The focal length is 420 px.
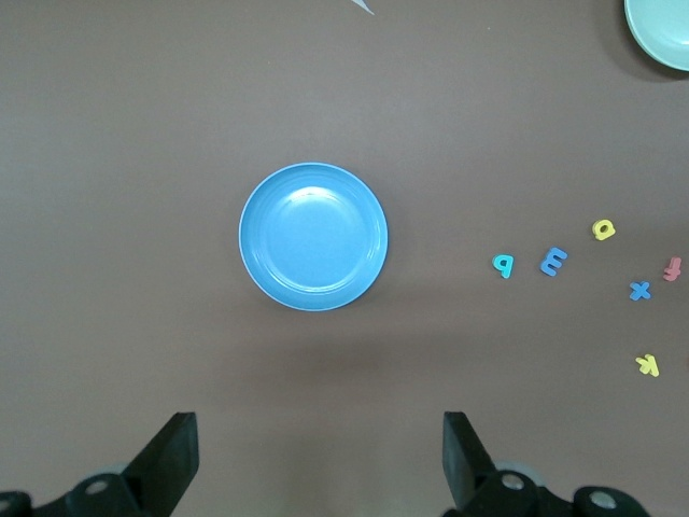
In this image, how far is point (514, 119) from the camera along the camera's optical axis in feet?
1.788

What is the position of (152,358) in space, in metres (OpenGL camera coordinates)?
(-0.287, -0.139, -0.609)

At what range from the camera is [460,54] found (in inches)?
20.99

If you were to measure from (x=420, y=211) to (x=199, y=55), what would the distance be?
0.355 m

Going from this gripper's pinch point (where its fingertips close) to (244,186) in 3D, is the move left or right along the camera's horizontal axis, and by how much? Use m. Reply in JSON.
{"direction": "left", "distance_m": 0.129}

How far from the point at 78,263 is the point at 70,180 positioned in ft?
0.380

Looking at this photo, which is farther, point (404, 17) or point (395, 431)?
point (395, 431)

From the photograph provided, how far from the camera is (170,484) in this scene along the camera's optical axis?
0.129 meters

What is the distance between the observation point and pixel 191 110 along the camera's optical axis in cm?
55.1

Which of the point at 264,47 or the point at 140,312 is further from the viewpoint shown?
the point at 140,312

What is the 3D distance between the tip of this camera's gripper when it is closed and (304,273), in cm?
41.9

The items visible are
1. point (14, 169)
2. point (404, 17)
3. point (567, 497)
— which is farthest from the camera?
point (567, 497)

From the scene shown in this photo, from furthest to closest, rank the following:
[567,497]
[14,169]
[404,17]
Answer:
[567,497] > [14,169] > [404,17]

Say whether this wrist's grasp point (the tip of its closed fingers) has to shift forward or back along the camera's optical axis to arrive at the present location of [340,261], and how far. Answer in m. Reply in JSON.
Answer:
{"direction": "forward", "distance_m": 0.410}

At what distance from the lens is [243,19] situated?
53.2cm

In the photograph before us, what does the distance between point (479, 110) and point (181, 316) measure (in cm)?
49.9

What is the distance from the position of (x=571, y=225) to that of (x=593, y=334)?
0.161m

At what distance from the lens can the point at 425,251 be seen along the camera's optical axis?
1.889 feet

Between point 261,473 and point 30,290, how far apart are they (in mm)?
432

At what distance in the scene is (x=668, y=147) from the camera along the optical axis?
0.546m

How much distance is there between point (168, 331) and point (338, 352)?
248 mm

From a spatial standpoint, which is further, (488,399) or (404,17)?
(488,399)

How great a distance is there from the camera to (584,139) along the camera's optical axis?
0.547 metres

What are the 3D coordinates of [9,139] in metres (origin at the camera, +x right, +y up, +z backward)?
(-0.460, 0.168, -0.562)

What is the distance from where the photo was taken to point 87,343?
60.8 cm

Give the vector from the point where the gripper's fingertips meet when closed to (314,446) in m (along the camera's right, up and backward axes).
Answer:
(-0.039, -0.214, -0.462)

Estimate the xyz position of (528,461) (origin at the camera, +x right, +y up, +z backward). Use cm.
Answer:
(27.1, -29.9, -62.3)
